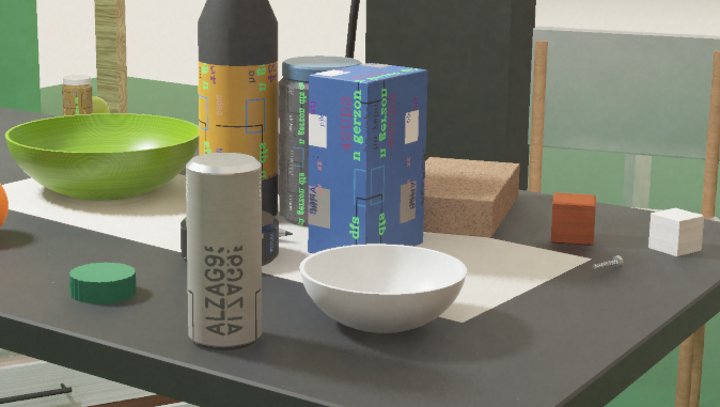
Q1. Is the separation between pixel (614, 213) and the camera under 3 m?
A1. yes

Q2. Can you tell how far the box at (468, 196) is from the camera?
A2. 1.27 m

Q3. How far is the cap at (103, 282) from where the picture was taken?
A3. 1.06 m

